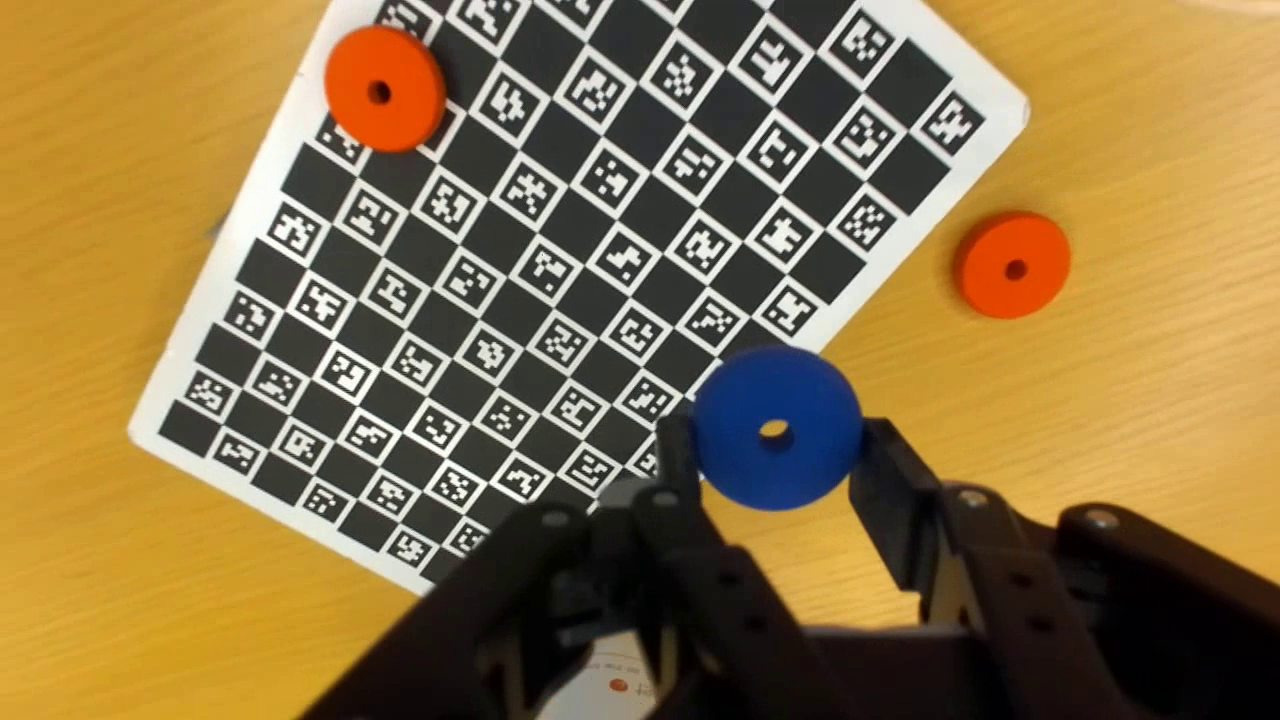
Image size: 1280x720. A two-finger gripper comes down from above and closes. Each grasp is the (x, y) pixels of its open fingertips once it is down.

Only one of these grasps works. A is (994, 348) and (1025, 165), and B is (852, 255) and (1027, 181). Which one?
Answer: A

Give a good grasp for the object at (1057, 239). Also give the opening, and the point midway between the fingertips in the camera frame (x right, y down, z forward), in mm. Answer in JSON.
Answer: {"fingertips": [[949, 327], [1066, 189]], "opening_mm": 59, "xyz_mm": [128, -37, 260]}

